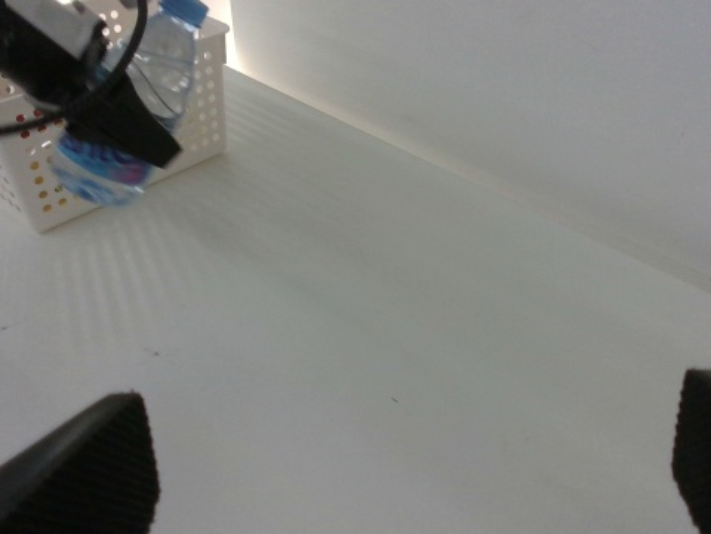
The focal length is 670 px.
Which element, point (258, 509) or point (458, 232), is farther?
point (458, 232)

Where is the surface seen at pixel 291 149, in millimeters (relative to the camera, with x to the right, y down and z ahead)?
(-76, -139, 795)

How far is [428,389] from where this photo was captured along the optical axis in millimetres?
521

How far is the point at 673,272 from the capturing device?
0.692 metres

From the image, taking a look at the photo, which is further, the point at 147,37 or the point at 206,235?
the point at 206,235

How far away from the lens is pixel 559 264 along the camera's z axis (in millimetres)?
656

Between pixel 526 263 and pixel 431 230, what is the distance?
10.1 cm

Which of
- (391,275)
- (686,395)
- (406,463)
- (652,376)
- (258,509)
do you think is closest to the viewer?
(686,395)

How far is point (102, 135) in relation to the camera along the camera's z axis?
1.466ft

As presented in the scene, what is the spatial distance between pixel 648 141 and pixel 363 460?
1.393 ft

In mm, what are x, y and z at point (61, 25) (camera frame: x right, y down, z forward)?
(-174, -142, 405)

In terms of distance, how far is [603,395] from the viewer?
0.524 m

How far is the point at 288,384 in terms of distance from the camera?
52.0cm

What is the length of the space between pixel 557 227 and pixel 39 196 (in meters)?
0.516

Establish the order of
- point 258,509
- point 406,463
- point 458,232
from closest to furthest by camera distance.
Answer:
point 258,509 < point 406,463 < point 458,232

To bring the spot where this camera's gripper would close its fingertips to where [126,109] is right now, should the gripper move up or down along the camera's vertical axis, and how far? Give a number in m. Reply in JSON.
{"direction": "up", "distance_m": 0.135}

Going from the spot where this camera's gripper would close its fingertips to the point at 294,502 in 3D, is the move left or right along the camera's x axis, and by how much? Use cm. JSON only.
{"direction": "left", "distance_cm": 5.2}

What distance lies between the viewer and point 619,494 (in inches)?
17.81

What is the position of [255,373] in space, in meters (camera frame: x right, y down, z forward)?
(-0.079, 0.083, 0.529)

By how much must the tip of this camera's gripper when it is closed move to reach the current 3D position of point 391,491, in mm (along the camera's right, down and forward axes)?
(13, 119, 332)

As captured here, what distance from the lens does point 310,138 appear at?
0.816 metres

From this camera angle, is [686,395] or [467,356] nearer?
[686,395]

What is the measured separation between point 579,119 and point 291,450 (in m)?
0.453

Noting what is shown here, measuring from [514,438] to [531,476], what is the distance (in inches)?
1.28

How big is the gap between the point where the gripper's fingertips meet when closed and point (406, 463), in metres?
0.367

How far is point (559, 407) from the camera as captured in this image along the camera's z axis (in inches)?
20.20

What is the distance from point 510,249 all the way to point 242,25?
0.571 meters
